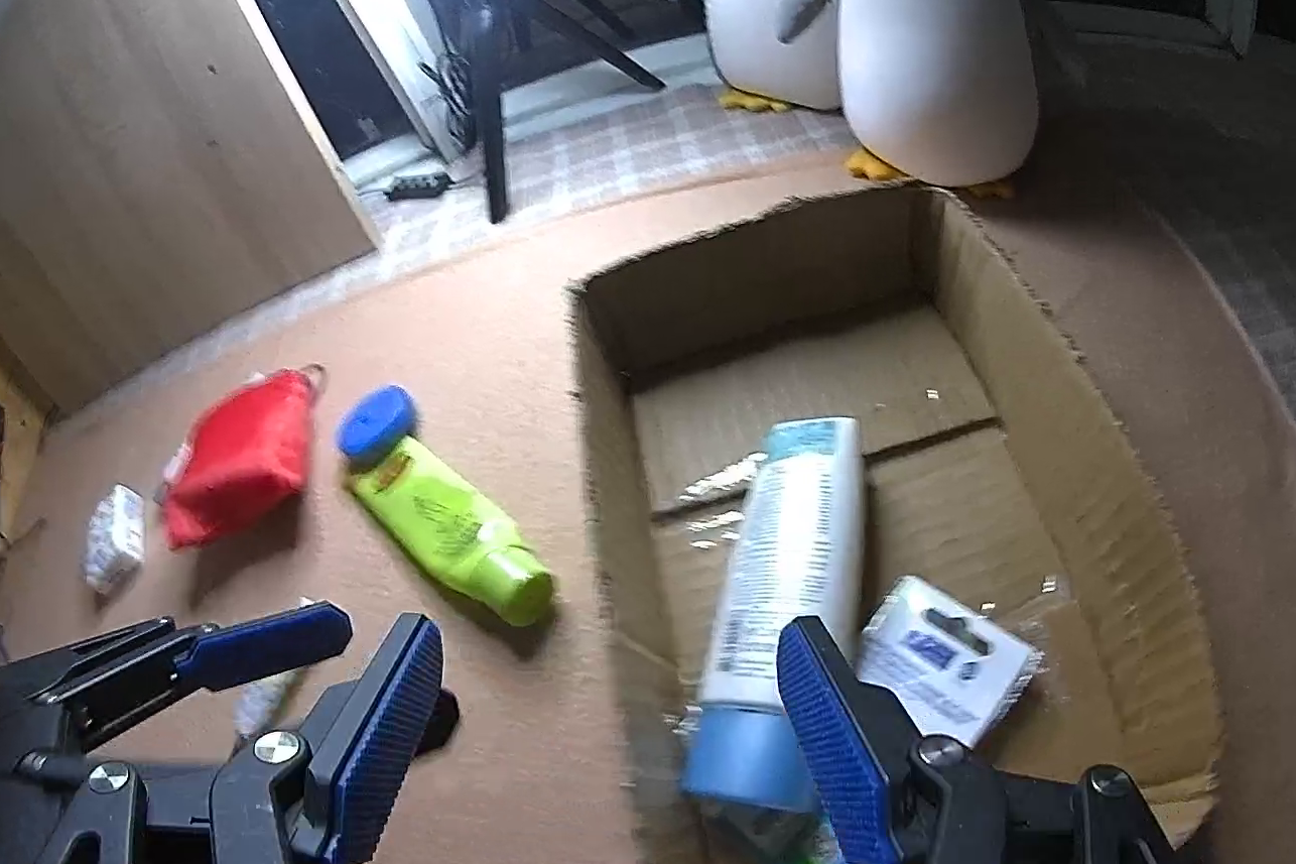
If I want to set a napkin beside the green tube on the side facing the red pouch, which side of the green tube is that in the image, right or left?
Left.

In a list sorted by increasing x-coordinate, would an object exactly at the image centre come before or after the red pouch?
After.

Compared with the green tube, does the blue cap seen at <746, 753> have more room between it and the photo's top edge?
Yes.

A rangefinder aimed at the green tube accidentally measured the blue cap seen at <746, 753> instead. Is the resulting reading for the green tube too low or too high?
Too low.

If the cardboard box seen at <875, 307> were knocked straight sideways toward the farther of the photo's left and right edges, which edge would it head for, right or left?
Left.

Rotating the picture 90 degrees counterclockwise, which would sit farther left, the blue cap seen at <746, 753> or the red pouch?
The red pouch.

